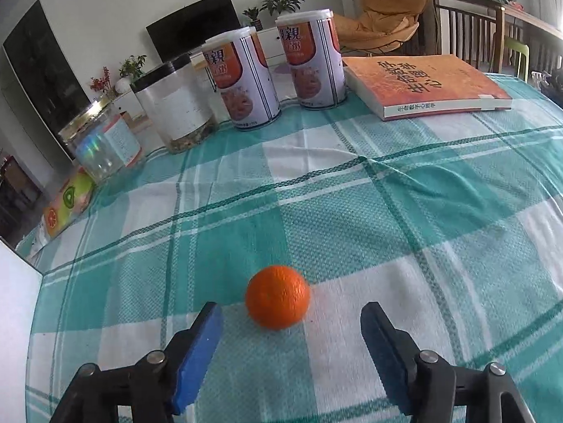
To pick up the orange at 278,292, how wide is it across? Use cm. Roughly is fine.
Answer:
3 centimetres
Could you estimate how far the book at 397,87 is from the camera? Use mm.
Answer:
228 millimetres
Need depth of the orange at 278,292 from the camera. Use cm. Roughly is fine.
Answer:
13 centimetres
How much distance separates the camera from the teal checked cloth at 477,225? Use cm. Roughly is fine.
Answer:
14 centimetres
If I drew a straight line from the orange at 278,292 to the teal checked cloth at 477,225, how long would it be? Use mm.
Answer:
143 millimetres
